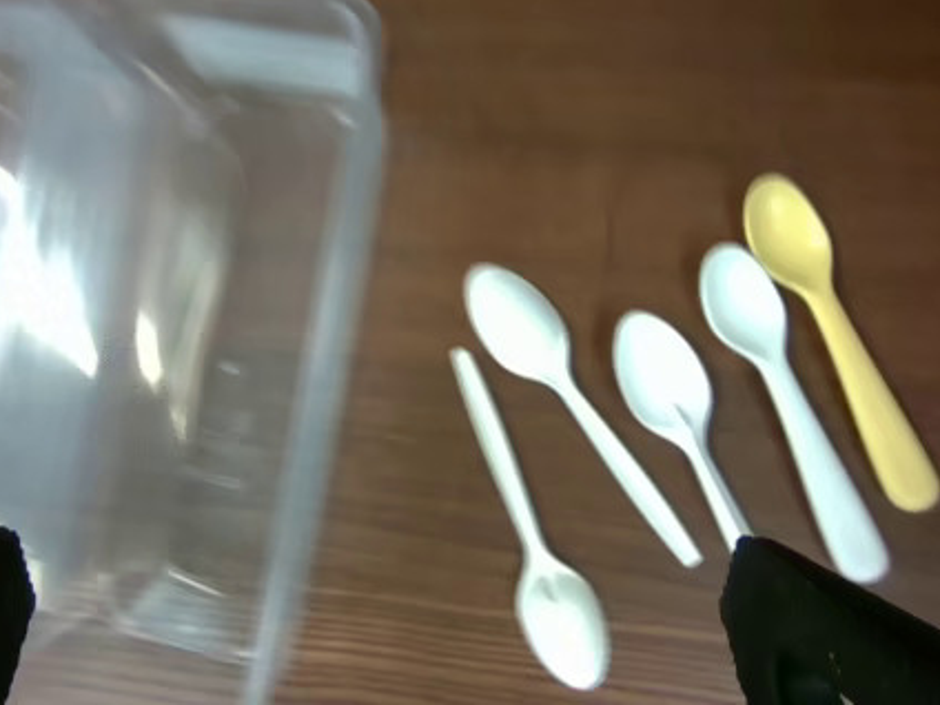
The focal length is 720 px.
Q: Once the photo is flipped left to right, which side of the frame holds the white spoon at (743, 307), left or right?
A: Left.
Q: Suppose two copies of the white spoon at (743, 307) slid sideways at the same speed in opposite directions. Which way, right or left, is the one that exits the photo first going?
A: Right.
